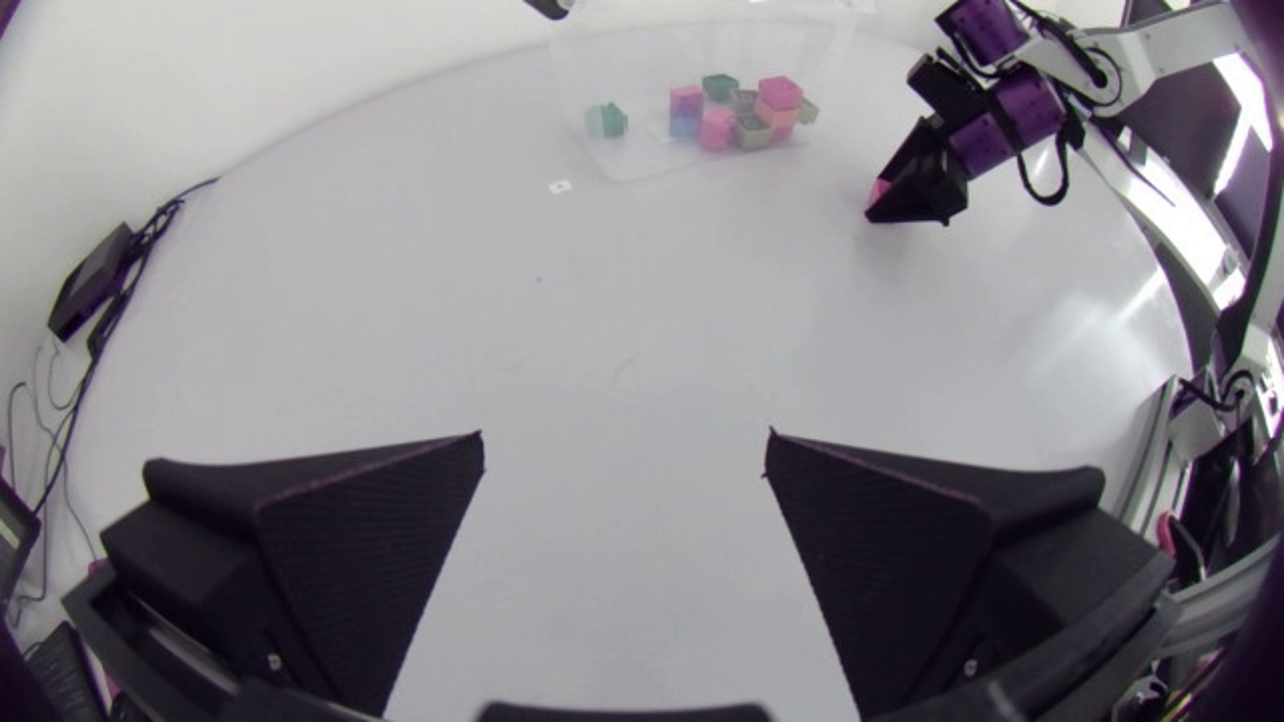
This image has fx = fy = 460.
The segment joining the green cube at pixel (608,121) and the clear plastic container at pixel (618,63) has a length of 5.3 cm.
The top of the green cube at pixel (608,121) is 7.6 cm above the table.
